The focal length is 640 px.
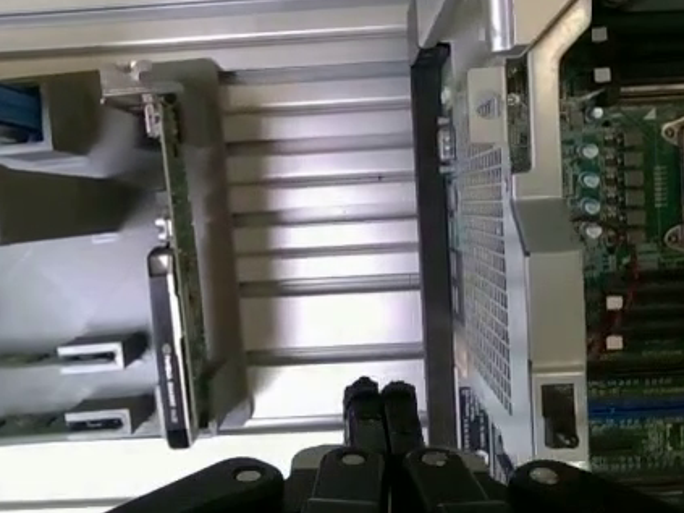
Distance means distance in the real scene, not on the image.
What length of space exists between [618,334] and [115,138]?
0.951 feet

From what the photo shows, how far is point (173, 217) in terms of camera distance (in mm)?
277

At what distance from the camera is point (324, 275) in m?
0.361

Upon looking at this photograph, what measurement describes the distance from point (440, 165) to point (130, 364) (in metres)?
0.202

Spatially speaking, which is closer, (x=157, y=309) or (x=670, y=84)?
(x=157, y=309)

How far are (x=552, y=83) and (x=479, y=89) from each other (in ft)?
0.075

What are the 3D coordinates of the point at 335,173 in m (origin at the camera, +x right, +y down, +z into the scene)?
(-0.004, -0.046, 0.356)

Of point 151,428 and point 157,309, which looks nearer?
point 157,309

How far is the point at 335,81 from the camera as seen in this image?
35.1 centimetres

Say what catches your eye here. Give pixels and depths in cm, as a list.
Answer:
- thin dark strip [162,353]: 28.2 cm

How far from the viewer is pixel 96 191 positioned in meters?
0.317

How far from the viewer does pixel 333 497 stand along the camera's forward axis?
0.098m

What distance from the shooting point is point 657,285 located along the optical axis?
1.113 ft

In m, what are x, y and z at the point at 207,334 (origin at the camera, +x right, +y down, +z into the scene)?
(-0.074, 0.043, 0.351)

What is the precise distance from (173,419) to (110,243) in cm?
11.5

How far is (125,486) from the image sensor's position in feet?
1.202

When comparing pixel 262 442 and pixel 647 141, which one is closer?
pixel 647 141

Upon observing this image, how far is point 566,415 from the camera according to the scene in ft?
0.640
